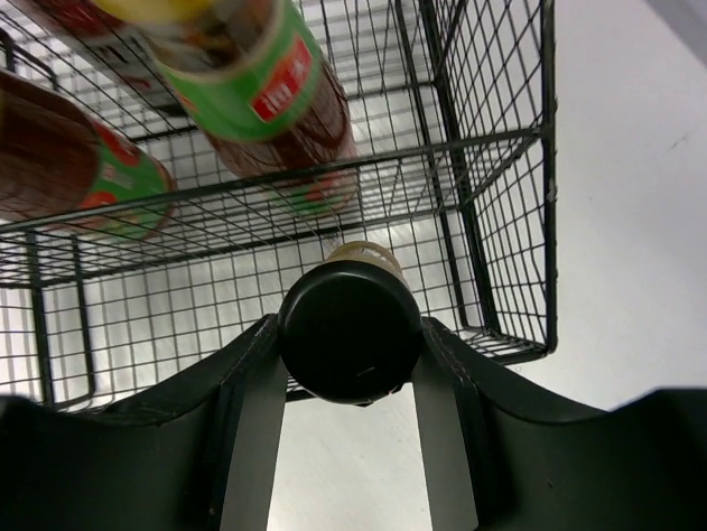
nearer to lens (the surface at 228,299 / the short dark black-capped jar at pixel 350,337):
The short dark black-capped jar at pixel 350,337.
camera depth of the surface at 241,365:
96 millimeters.
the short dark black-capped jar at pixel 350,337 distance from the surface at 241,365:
33 millimeters.
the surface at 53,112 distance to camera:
151 millimeters.
